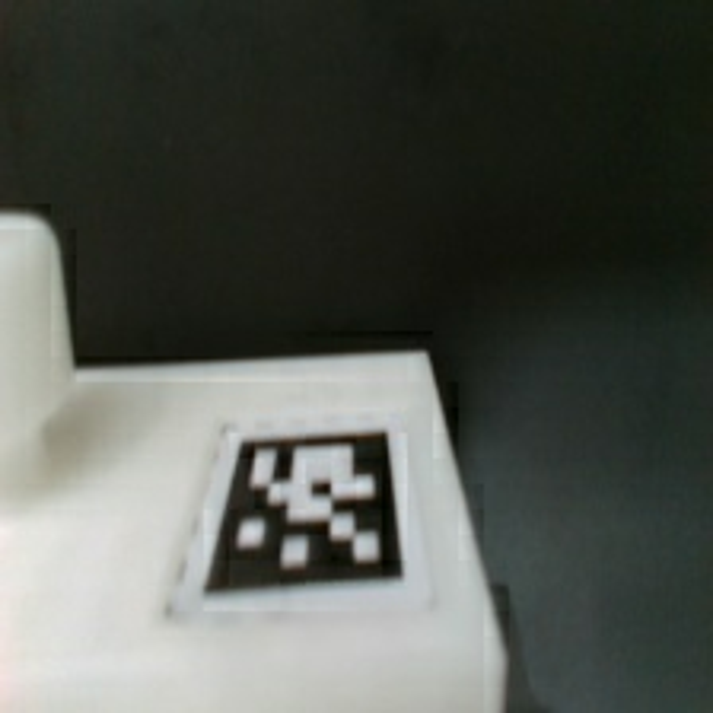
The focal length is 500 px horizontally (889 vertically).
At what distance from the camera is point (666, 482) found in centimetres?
9.9

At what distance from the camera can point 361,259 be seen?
0.09 meters

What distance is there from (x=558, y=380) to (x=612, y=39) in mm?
34

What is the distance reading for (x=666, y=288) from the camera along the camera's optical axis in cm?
9.2

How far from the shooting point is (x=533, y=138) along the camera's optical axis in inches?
3.41

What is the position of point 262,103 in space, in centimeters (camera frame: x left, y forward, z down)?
(1.7, 8.4, -2.3)

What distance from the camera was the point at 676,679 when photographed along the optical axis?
0.350 ft

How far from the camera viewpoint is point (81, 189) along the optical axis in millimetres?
86

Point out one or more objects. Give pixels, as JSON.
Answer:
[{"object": "tag", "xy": [310, 510]}]

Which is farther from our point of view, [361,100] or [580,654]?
[580,654]

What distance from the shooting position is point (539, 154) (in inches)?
3.43

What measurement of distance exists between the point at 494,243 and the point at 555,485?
30mm

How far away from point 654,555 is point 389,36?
0.08 m

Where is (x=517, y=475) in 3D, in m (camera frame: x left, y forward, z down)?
(-0.030, 0.097, 0.014)

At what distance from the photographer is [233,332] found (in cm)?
9.1

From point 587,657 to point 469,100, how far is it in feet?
0.23
